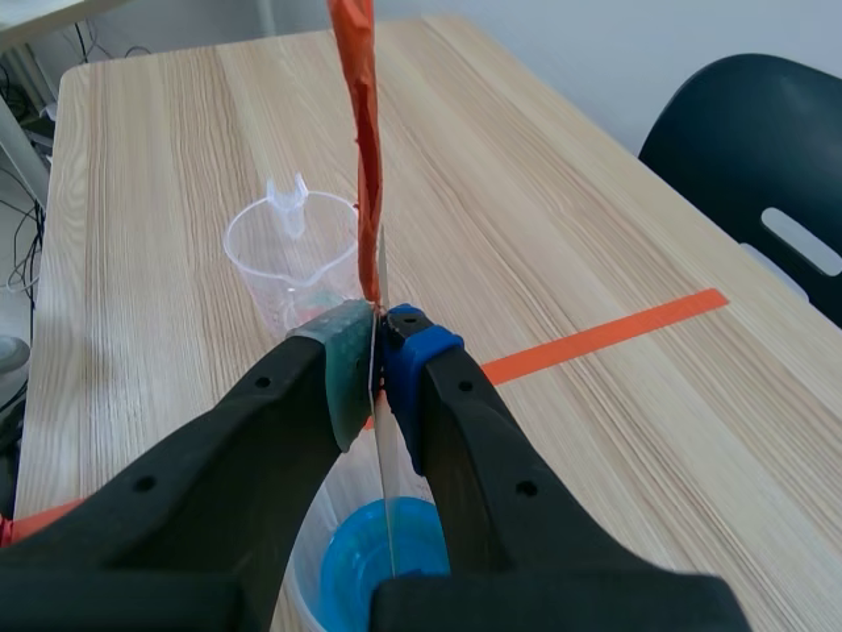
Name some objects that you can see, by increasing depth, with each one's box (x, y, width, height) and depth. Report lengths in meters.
- clear plastic measuring cup: [285, 431, 164, 201]; 0.284 m
- orange tape strip: [4, 499, 79, 46]; 0.305 m
- orange tape strip: [483, 288, 245, 98]; 0.389 m
- clear plastic measuring cup: [224, 174, 136, 166]; 0.404 m
- dark blue plastic chair: [639, 54, 203, 273]; 0.601 m

